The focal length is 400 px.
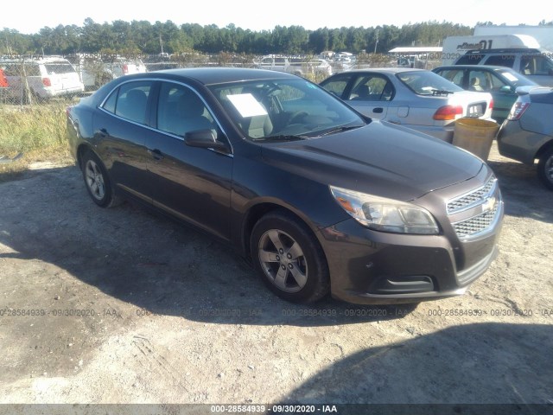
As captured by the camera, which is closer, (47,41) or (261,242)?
(261,242)

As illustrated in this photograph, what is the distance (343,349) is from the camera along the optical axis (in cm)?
268

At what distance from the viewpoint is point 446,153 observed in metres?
3.23

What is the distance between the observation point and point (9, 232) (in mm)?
4551

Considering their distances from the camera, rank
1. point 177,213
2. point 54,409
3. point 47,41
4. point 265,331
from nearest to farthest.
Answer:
point 54,409 < point 265,331 < point 177,213 < point 47,41

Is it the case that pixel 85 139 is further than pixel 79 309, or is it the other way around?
pixel 85 139

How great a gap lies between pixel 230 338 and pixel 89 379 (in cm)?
90

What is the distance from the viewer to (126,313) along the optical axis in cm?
311

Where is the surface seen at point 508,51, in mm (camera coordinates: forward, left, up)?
(11242, -6443, 4331)

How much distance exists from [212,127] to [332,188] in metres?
1.27

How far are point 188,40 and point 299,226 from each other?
71.1 metres

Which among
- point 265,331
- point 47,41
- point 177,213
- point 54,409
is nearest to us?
point 54,409

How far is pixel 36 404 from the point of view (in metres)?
2.34

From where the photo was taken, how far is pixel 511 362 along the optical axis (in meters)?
2.53

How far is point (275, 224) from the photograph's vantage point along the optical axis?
2926 mm

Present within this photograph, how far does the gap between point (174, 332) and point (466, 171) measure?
2401mm

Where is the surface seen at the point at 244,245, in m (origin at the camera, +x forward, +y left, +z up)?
(3.29, 0.26, -0.31)

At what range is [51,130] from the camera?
8570mm

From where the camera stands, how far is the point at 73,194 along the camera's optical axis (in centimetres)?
559

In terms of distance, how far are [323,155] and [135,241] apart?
2341 millimetres

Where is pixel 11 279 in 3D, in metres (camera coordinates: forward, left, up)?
(3.62, 2.37, -0.65)

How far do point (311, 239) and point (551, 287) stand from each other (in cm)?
211

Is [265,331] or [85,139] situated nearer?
[265,331]
